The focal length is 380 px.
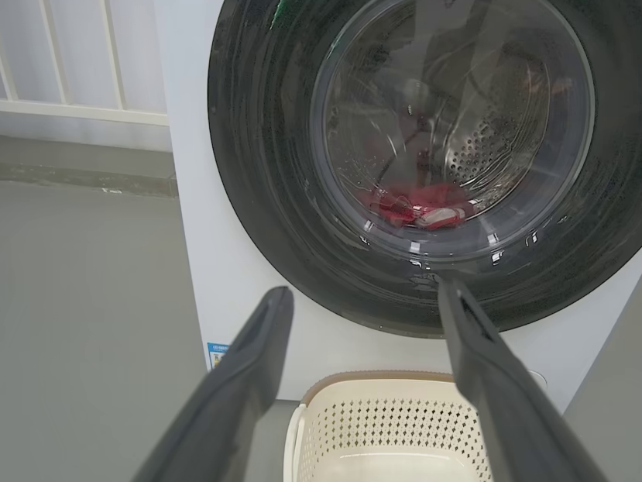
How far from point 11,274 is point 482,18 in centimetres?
97.7

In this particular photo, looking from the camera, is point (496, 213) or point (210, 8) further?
point (496, 213)

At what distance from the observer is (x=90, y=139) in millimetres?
1307

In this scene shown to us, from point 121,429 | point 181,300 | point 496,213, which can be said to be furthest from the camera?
point 181,300

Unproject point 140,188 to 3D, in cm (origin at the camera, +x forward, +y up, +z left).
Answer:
(117.9, 15.3, 52.3)

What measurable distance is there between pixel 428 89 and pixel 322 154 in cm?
13.8

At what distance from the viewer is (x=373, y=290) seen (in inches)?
17.64

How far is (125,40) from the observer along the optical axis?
3.523ft

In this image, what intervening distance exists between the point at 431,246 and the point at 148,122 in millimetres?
1035

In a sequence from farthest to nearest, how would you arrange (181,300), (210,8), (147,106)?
1. (147,106)
2. (181,300)
3. (210,8)

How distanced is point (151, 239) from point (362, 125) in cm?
72.3

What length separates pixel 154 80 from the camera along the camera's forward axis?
3.654 feet

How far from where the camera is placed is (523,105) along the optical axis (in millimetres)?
388

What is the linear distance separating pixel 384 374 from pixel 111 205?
36.33 inches

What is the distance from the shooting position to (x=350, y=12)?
0.336 meters

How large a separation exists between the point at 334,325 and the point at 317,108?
281 mm

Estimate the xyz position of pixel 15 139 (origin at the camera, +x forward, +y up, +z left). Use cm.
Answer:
(133.2, 33.1, 99.2)

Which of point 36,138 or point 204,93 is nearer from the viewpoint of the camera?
point 204,93

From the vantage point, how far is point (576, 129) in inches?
14.06

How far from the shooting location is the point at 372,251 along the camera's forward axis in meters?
0.444

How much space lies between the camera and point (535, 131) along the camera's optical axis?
397 mm

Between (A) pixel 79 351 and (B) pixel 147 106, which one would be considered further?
(B) pixel 147 106

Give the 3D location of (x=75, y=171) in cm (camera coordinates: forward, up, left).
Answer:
(117.7, 20.1, 70.4)
